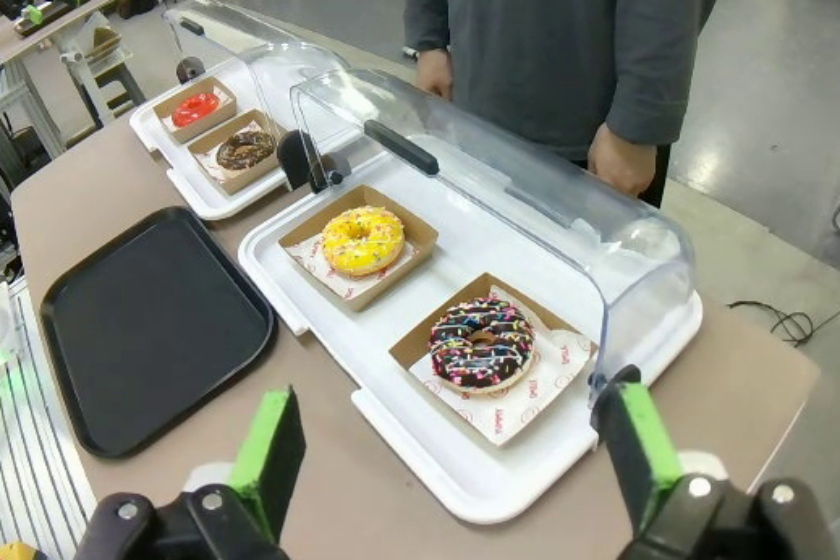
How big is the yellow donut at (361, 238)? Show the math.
True size ≈ 9.1 cm
Edge pixels: (322, 241), (402, 241)
Size in pixels = 402 - 322 = 80 px
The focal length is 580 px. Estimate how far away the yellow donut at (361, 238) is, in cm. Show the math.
Distance = focal length × true size / size in pixels = 580 × 9.1 / 80 = 66.0 cm
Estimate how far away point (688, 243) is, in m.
0.419
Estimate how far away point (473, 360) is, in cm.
49.6
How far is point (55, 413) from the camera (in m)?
0.707
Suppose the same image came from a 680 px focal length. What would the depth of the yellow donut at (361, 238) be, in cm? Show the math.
Distance = focal length × true size / size in pixels = 680 × 9.1 / 80 = 77.3 cm
